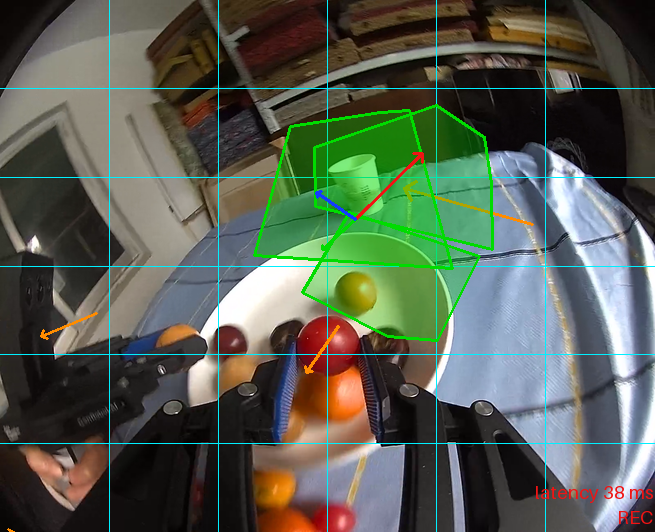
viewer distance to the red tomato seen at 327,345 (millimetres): 108
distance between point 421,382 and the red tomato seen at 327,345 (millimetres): 76
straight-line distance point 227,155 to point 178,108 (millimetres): 562
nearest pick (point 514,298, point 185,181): point 514,298
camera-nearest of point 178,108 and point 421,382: point 421,382
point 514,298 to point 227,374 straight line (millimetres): 263
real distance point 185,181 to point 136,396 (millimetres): 1644
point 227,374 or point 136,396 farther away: point 227,374
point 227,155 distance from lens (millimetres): 1363
